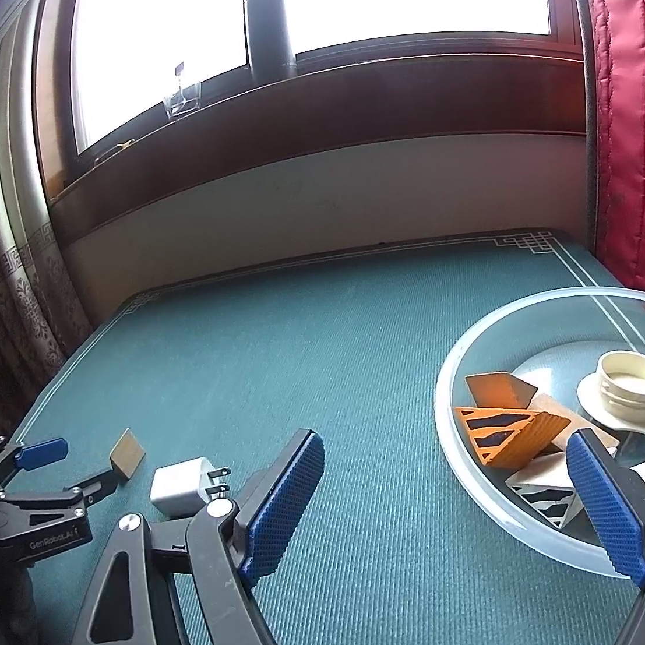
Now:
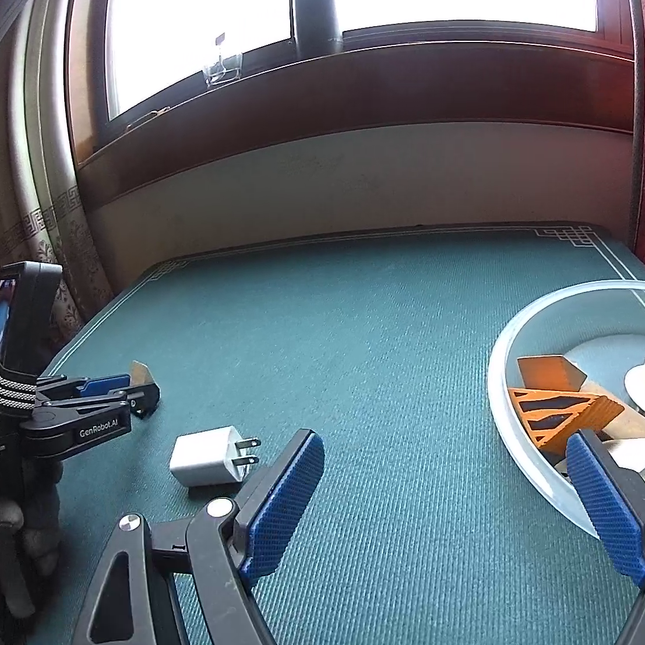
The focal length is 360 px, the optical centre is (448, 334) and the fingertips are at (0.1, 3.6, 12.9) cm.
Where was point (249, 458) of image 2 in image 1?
[221, 486]
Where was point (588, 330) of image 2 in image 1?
[544, 340]
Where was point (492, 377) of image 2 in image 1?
[438, 398]
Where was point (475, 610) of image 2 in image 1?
[433, 621]
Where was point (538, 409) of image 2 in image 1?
[483, 426]
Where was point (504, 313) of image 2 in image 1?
[461, 329]
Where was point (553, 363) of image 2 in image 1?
[499, 380]
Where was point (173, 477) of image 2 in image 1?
[155, 507]
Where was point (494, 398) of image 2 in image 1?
[440, 419]
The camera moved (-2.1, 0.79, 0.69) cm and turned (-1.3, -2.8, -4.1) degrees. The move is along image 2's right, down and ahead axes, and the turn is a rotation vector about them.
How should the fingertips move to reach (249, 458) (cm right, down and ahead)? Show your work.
Match in image 1: (221, 486)
Lens distortion: too large to triangulate
Depth: about 16.8 cm
Right of the camera: about -11.0 cm
Down from the camera: about 6.8 cm
From the fingertips = (right, down, depth) - fingertips = (-11.0, 6.8, 16.8) - (0.1, 3.6, 12.9) = (-11.1, 3.2, 3.9) cm
Is that point where the fingertips would close? no
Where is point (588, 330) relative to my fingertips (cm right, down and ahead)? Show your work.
Match in image 1: (544, 340)
Lens distortion: too large to triangulate
Depth: about 26.2 cm
Right of the camera: about 10.8 cm
Down from the camera: about -0.3 cm
From the fingertips = (right, down, depth) - fingertips = (10.8, -0.3, 26.2) - (0.1, 3.6, 12.9) = (10.7, -3.9, 13.3) cm
Is that point where the fingertips would close? no
